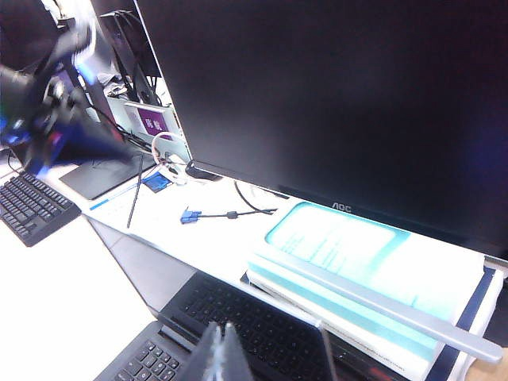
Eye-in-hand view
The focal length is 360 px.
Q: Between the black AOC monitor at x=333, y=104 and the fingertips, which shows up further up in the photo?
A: the black AOC monitor at x=333, y=104
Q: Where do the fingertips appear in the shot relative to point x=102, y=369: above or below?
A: above
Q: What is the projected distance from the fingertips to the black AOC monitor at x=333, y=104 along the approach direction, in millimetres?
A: ~268 millimetres
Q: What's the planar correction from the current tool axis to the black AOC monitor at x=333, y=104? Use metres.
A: right by 0.073 metres, down by 0.027 metres
